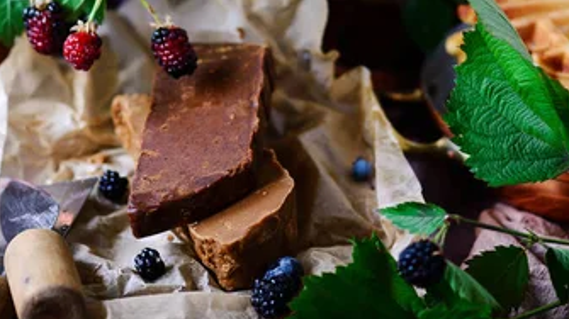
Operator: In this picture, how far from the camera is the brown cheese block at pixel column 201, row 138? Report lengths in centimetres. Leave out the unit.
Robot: 81.2
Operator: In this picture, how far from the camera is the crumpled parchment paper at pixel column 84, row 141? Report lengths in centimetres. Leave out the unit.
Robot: 87.6
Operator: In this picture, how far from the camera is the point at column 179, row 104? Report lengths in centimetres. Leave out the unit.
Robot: 83.4
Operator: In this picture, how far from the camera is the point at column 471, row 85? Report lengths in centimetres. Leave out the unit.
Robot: 76.9
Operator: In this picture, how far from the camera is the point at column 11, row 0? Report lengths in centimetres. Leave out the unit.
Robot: 85.1
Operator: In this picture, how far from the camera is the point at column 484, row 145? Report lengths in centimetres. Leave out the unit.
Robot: 76.5
